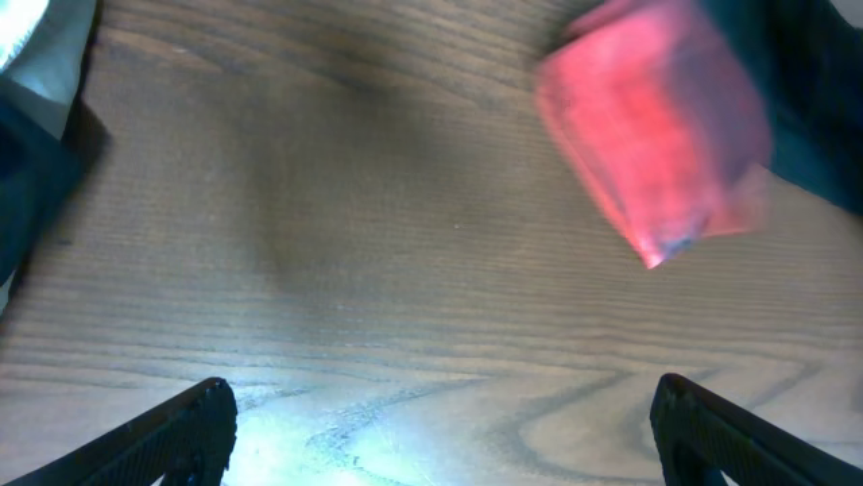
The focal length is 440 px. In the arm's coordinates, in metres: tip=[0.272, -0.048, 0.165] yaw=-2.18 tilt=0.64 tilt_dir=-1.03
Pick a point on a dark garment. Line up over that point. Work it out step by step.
Dark garment: at (41, 168)
Going straight down, the gripper lands at: (346, 332)
Offset right in the picture ~ -0.138 m
Offset up in the picture ~ 0.075 m
Picture right, in the arm's axes = (cos(yaw), sin(yaw)) = (cos(-2.18), sin(-2.18)) = (-0.572, -0.820)
Picture up, in the arm's axes = (-sin(yaw), cos(yaw)) = (0.820, -0.572)
Move = offset right * picture right + offset up * picture up = -0.138 * (-0.572, -0.820) + 0.075 * (0.820, -0.572) = (0.140, 0.070) m
New position = tip + move = (0.272, -0.048) + (0.140, 0.070) = (0.412, 0.022) m
Distance to move = sqrt(0.140**2 + 0.070**2) = 0.157 m
Lined up before moving (within 0.02 m)? 0.157 >= 0.02, so no
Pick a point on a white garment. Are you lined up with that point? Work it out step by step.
White garment: at (43, 26)
Going straight down, the gripper lands at: (346, 332)
Offset right in the picture ~ -0.148 m
Offset up in the picture ~ 0.146 m
Picture right, in the arm's axes = (cos(yaw), sin(yaw)) = (cos(-2.18), sin(-2.18)) = (-0.572, -0.820)
Picture up, in the arm's axes = (-sin(yaw), cos(yaw)) = (0.820, -0.572)
Move = offset right * picture right + offset up * picture up = -0.148 * (-0.572, -0.820) + 0.146 * (0.820, -0.572) = (0.204, 0.038) m
New position = tip + move = (0.272, -0.048) + (0.204, 0.038) = (0.476, -0.010) m
Distance to move = sqrt(0.204**2 + 0.038**2) = 0.208 m
Lined up (within 0.02 m)? 0.208 >= 0.02, so no
